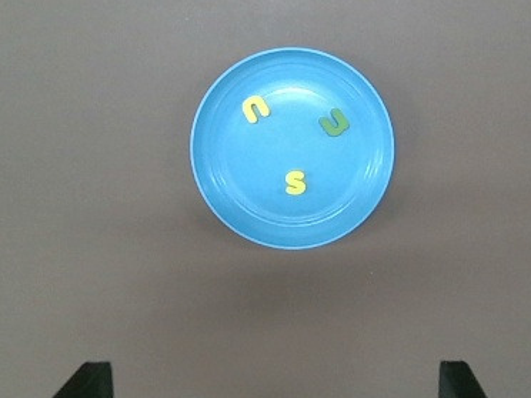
In 3D, how far are the fingertips from the round mid-blue plate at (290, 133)? Round it. Write numbers in words.
Answer: forty centimetres
